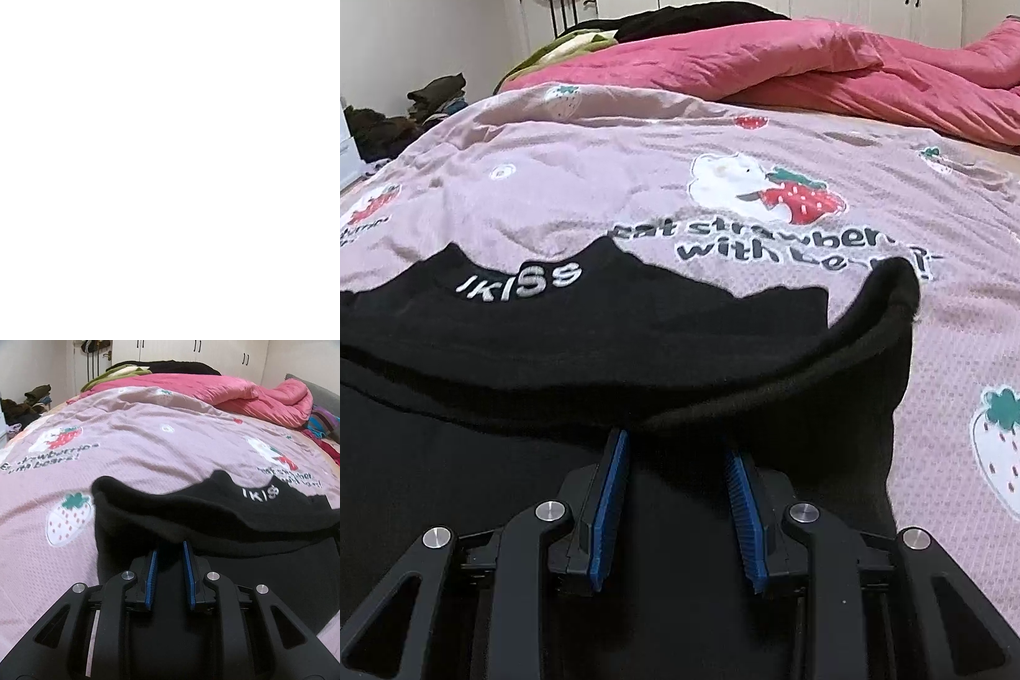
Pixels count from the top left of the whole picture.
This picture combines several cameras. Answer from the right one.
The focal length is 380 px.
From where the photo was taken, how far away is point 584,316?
202 millimetres

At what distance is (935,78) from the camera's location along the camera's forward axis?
0.598m

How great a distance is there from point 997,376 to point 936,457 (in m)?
0.075

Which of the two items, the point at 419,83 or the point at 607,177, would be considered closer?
the point at 607,177

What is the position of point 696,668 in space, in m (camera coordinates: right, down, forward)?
(0.005, 0.093, 0.077)

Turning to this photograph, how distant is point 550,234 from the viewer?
28.7 centimetres

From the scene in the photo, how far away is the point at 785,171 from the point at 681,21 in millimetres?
679

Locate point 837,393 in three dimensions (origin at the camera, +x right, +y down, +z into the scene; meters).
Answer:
(0.047, 0.016, 0.106)

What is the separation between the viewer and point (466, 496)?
0.400 feet

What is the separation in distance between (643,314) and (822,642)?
0.172 meters

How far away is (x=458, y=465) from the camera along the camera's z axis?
0.434 feet

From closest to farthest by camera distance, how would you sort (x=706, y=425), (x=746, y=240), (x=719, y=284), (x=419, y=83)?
(x=706, y=425)
(x=719, y=284)
(x=746, y=240)
(x=419, y=83)

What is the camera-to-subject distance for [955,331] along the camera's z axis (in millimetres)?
185

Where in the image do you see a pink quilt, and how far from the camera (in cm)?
[866,67], 61.1 cm

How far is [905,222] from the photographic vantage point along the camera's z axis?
0.901 ft

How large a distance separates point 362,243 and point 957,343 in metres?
0.564

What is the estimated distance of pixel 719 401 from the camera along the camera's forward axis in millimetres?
113

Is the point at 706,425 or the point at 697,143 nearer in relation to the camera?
the point at 706,425
